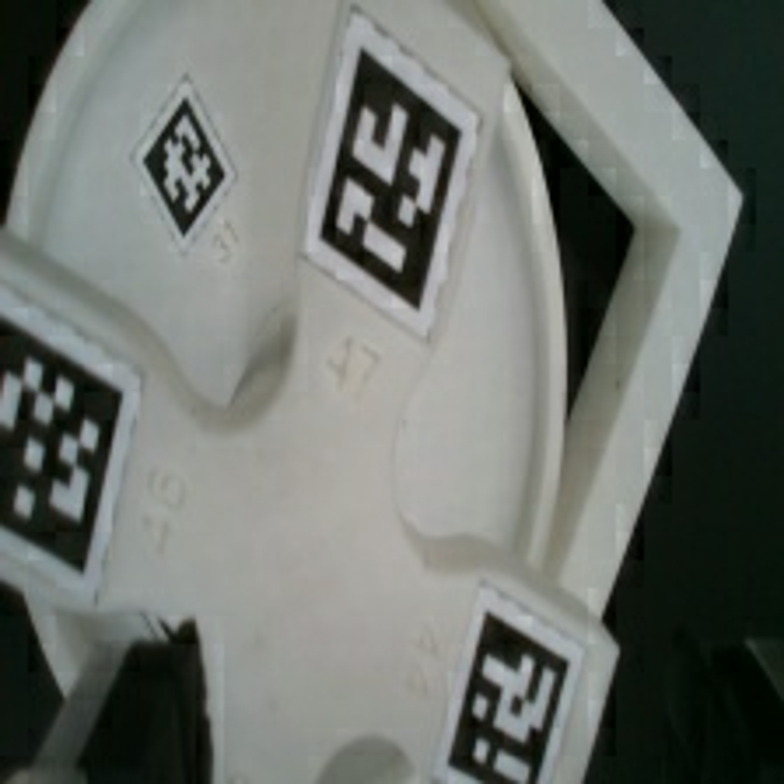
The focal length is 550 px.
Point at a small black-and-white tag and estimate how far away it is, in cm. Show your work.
Location: (519, 677)
Opposite edges: (455, 682), (567, 711)
Span in pixels = √((567 − 455)² + (711 − 682)²) = 116 px
True span ≈ 2.5 cm
Depth = focal length × true span ÷ span in pixels = 550 × 2.5 ÷ 116 = 11.9 cm
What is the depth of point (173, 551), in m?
0.098
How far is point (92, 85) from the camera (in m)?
0.186
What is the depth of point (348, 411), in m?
0.101
